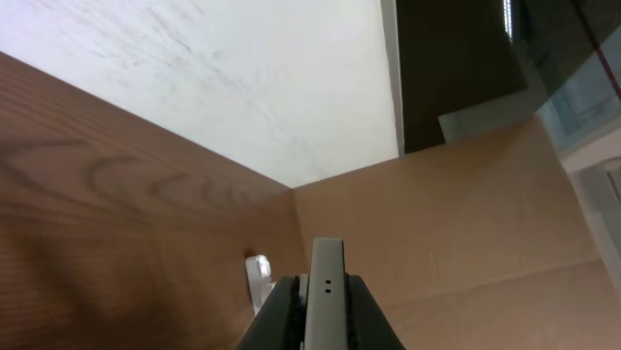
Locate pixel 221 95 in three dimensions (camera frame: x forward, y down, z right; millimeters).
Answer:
(510, -113, -126)

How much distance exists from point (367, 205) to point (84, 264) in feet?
2.700

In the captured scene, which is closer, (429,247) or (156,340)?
(156,340)

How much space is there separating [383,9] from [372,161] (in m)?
0.692

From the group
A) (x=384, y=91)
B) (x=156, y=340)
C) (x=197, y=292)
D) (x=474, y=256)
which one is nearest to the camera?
(x=156, y=340)

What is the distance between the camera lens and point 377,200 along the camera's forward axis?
1.078 meters

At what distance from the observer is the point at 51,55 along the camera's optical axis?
361 mm

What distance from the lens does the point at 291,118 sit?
64.0 centimetres

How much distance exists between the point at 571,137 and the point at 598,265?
7.067 feet

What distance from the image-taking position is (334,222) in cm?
110.6

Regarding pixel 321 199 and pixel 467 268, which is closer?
pixel 467 268

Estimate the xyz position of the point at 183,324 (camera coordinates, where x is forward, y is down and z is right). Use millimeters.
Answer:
(483, 198, -168)

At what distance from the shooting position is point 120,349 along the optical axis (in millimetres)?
377

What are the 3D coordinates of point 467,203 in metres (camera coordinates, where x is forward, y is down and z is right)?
(0.995, 0.081, 0.442)

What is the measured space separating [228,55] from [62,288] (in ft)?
0.953

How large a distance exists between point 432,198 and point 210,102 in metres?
0.732

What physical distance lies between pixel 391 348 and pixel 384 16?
0.419 metres

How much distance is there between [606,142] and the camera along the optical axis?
7.429ft

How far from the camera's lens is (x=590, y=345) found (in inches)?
33.39

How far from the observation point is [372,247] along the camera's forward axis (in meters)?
1.057

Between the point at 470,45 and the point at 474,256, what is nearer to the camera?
the point at 470,45

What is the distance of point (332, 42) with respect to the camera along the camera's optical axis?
1.434 feet

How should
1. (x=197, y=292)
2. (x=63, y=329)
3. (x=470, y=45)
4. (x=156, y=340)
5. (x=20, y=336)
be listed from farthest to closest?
(x=470, y=45)
(x=197, y=292)
(x=156, y=340)
(x=63, y=329)
(x=20, y=336)
